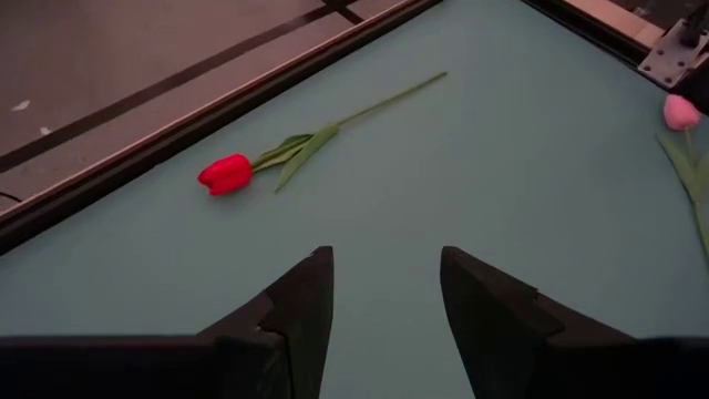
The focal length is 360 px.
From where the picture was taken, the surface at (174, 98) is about 1.5 metres away.
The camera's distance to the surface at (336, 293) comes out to 0.3 metres.
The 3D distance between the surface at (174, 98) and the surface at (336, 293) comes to 1.5 metres.
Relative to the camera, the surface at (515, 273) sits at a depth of 0.3 metres.
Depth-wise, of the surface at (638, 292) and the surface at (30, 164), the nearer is the surface at (638, 292).
